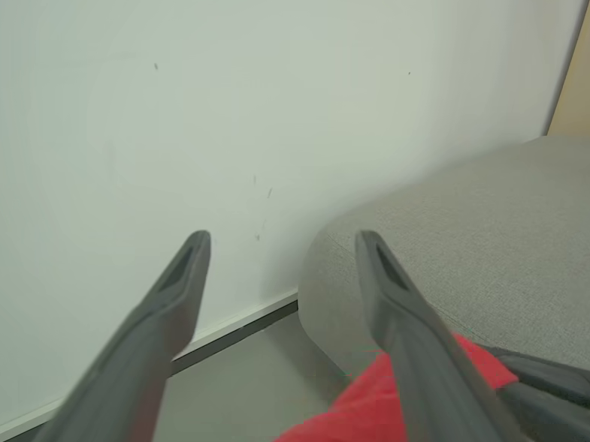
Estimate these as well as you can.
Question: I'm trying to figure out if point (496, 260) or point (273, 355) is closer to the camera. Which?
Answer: point (496, 260)

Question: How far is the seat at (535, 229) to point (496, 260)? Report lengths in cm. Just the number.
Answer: 12

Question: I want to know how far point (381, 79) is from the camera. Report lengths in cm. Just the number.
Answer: 76

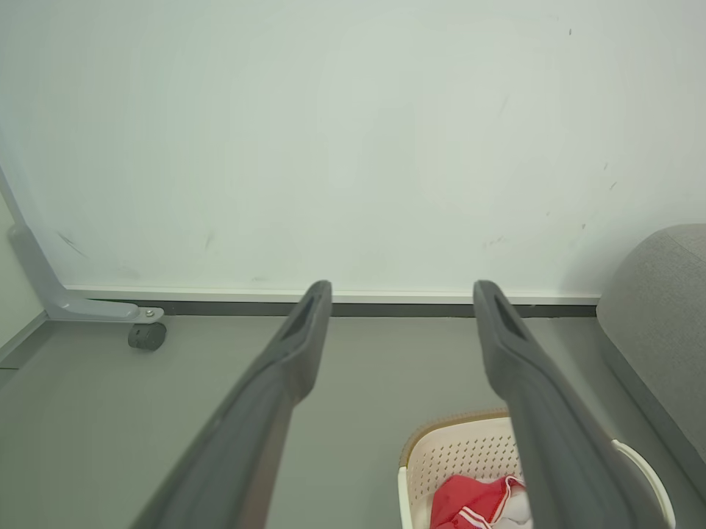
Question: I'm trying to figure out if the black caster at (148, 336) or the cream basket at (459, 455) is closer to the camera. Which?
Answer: cream basket

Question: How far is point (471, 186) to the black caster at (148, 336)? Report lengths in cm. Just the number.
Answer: 66

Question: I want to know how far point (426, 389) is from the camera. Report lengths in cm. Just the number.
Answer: 64

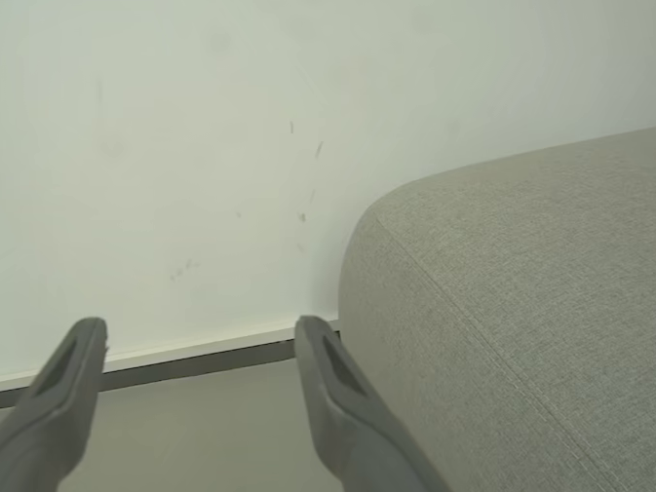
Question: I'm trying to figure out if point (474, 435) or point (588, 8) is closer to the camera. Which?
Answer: point (474, 435)

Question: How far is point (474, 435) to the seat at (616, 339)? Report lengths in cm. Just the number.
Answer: 10

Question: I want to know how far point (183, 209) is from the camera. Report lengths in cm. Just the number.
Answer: 64

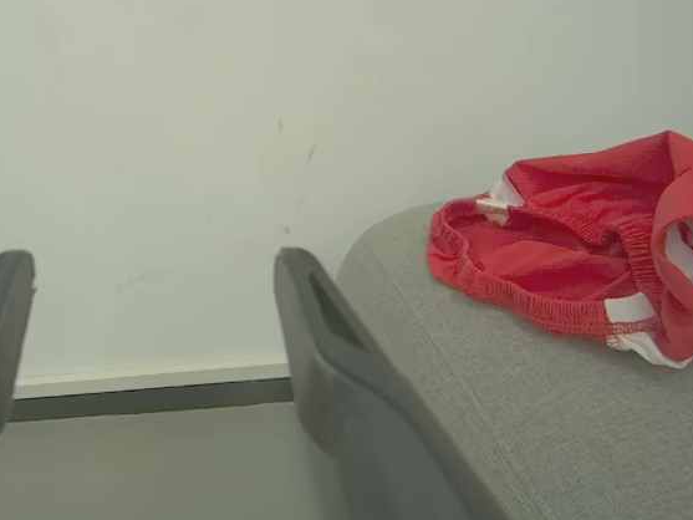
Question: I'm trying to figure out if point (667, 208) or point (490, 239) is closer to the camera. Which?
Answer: point (667, 208)

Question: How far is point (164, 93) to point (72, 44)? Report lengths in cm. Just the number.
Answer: 11

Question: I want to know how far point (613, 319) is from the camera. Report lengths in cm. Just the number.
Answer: 36

